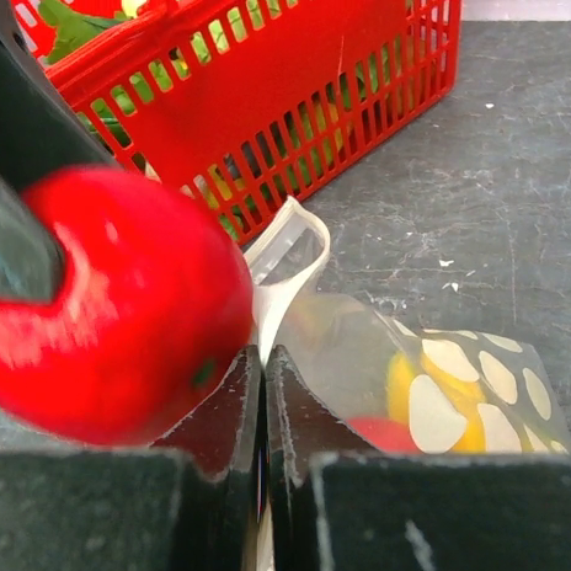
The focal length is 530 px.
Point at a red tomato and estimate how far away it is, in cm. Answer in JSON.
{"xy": [100, 362], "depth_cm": 11.5}
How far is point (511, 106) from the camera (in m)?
0.517
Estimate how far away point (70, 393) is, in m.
0.117
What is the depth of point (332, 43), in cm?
42.1
